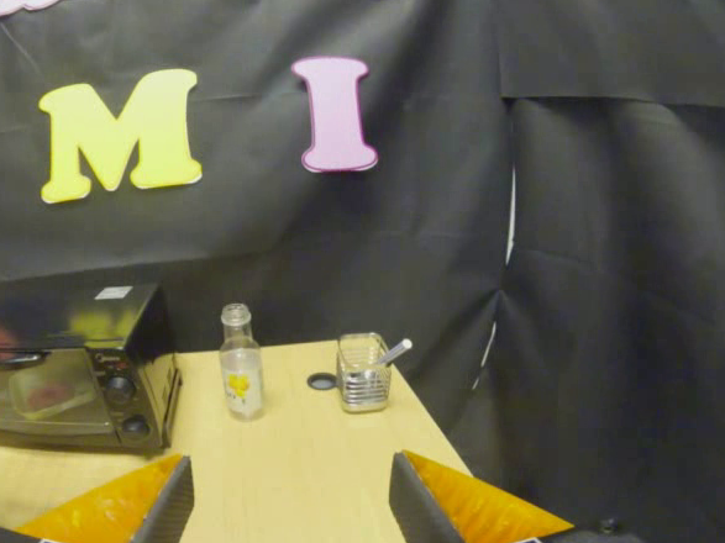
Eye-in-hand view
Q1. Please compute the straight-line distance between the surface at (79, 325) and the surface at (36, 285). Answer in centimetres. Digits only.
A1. 37.2

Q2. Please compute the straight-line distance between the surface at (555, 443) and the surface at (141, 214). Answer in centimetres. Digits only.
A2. 105.5

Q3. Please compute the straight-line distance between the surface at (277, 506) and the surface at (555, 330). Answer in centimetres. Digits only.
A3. 69.0

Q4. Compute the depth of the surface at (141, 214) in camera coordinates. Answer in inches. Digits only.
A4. 26.8

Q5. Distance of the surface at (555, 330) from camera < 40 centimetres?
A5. no

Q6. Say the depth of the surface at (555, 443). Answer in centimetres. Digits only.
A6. 75.1

